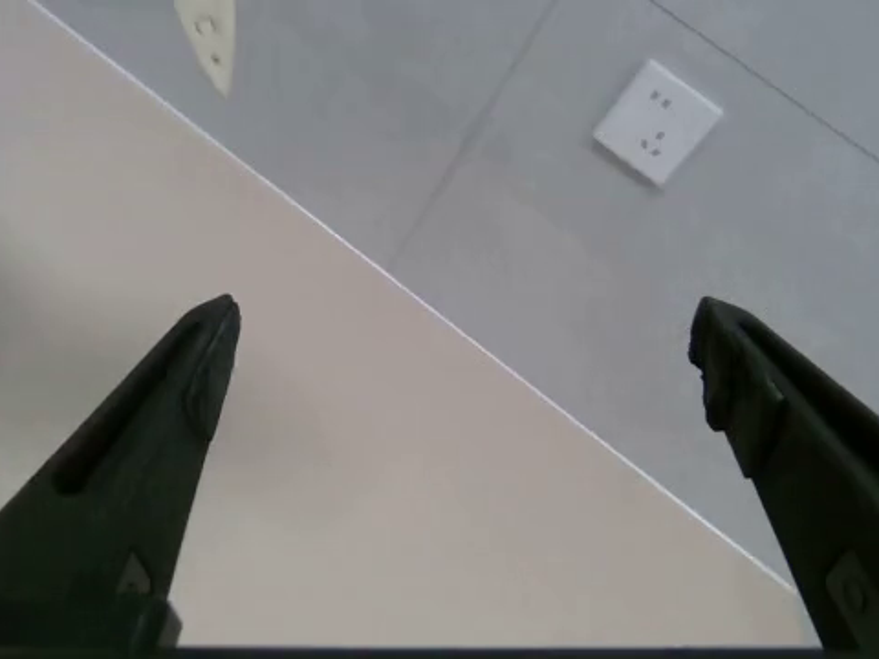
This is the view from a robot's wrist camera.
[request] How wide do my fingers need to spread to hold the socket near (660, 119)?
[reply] 8.7 centimetres.
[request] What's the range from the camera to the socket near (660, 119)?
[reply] 57.4 centimetres.
